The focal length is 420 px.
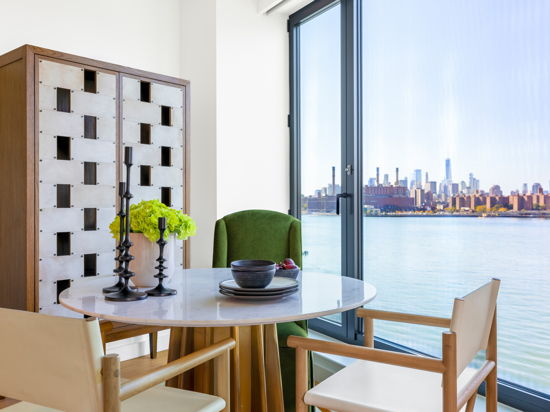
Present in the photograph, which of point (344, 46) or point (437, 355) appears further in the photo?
point (344, 46)

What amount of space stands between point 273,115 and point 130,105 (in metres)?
1.12

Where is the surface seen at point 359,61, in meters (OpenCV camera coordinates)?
(0.56, -0.95, 2.74)

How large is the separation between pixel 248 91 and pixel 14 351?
2.56m

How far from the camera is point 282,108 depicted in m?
3.36

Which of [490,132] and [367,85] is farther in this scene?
[367,85]

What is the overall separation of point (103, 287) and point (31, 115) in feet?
3.96

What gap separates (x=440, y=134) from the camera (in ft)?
7.21

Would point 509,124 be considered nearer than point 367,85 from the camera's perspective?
Yes

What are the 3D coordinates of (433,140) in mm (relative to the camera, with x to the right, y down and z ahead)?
(854, -354, 2239)

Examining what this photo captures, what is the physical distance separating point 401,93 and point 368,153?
0.42 m

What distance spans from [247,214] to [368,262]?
848 millimetres

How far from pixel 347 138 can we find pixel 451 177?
33.0 inches

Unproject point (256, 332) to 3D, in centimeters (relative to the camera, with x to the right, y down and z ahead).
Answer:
(-7, 48, 157)

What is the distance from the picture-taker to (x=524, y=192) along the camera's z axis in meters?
1.80

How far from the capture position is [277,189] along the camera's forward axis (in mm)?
3342

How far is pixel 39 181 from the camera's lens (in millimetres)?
2285

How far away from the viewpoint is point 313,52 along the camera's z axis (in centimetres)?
315

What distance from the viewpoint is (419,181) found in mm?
2322

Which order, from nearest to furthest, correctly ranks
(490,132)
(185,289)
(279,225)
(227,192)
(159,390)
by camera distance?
1. (159,390)
2. (185,289)
3. (490,132)
4. (279,225)
5. (227,192)

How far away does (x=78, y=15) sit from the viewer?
288cm

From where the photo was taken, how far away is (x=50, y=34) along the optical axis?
2752mm

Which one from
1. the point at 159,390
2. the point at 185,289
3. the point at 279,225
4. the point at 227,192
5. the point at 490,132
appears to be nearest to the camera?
the point at 159,390
